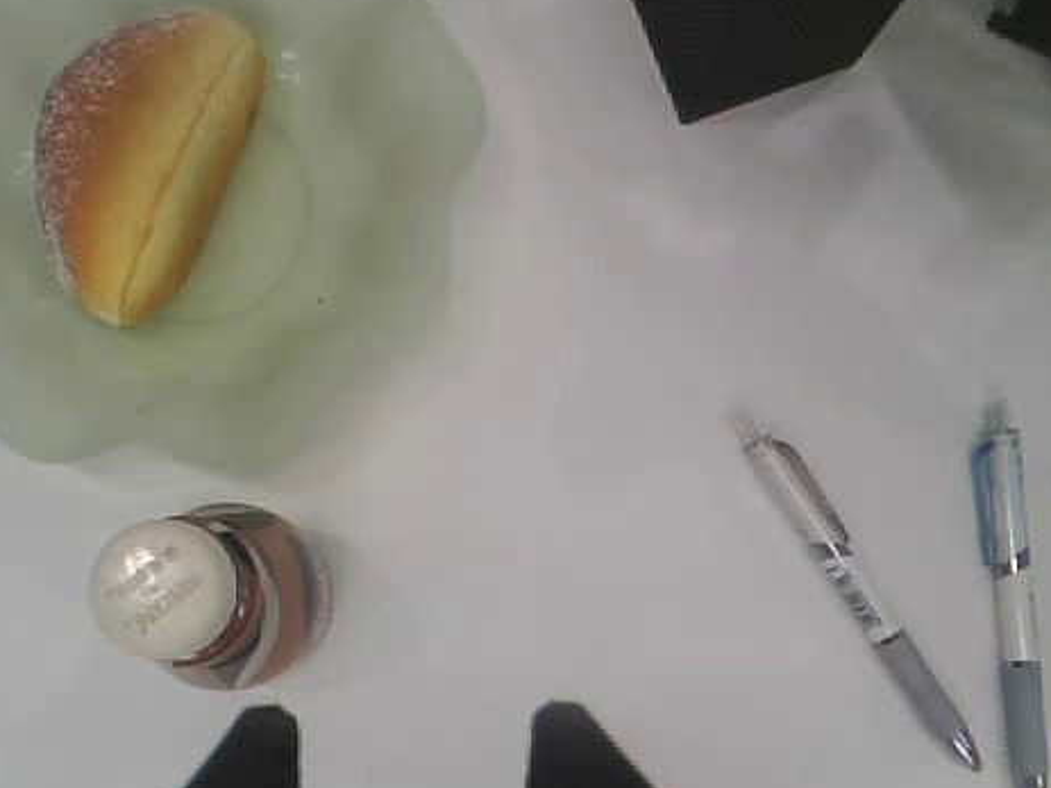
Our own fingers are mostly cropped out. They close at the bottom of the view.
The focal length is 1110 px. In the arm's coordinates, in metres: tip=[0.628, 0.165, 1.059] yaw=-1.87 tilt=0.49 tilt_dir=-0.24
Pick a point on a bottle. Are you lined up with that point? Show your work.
Bottle: pixel (212, 591)
Spot straight below the gripper: (425, 674)
Gap right in the picture ≈ -0.048 m
Gap up in the picture ≈ 0.025 m
Picture right, in the arm's axes = (cos(yaw), sin(yaw)) = (cos(-1.87), sin(-1.87)) = (-0.295, -0.956)
Picture up, in the arm's axes = (-sin(yaw), cos(yaw)) = (0.956, -0.295)
Move = gap right · picture right + gap up · picture up = -0.048 · (-0.295, -0.956) + 0.025 · (0.956, -0.295) = (0.038, 0.039) m
Goal = tip + move = (0.628, 0.165) + (0.038, 0.039) = (0.666, 0.204) m
Length of the move = √(0.038² + 0.039²) = 0.054 m
Lined up (within 0.02 m)? 0.054 ≥ 0.02, so no
